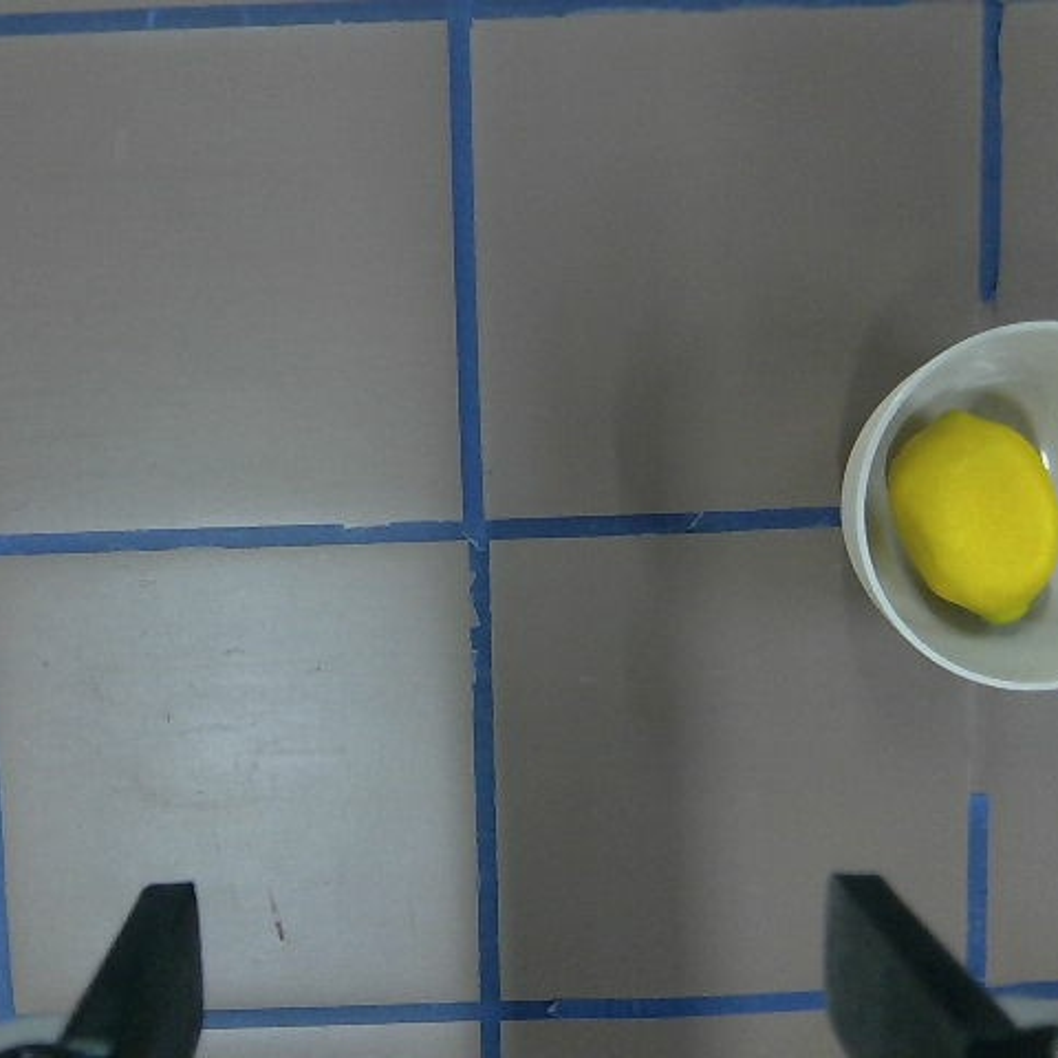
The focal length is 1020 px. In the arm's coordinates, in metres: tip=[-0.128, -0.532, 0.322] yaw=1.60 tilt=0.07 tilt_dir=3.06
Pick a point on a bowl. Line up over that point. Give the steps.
Bowl: at (1045, 655)
Going straight down, the gripper lands at: (453, 625)
Gap right in the image: about 0.254 m
Gap up in the image: about -0.011 m
Image right, in the arm's axes = (cos(yaw), sin(yaw)) = (cos(1.60), sin(1.60)) = (-0.029, 1.000)
Image up, in the arm's axes = (-sin(yaw), cos(yaw)) = (-1.000, -0.029)
Move = gap right * image right + gap up * image up = 0.254 * (-0.029, 1.000) + (-0.011) * (-1.000, -0.029) = (0.004, 0.254) m
Target = tip + move = (-0.128, -0.532) + (0.004, 0.254) = (-0.124, -0.278) m
Length of the move = sqrt(0.004^2 + 0.254^2) = 0.254 m
Lined up before the move (within 0.02 m)? 0.254 >= 0.02, so no
